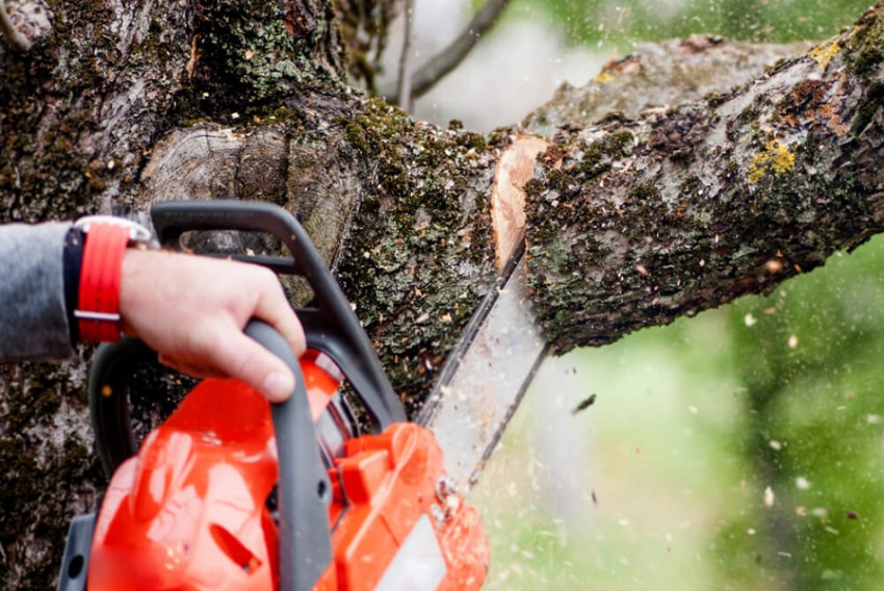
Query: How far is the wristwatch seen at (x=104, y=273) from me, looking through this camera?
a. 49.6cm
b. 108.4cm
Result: a
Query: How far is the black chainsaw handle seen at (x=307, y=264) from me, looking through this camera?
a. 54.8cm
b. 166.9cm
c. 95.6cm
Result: a
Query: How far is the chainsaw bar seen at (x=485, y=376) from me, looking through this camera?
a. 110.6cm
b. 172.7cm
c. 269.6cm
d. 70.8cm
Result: d
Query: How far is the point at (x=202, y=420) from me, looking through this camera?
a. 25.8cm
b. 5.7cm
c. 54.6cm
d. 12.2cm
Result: c
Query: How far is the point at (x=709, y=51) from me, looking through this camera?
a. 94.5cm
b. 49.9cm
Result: a
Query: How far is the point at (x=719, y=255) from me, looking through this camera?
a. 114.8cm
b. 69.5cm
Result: b
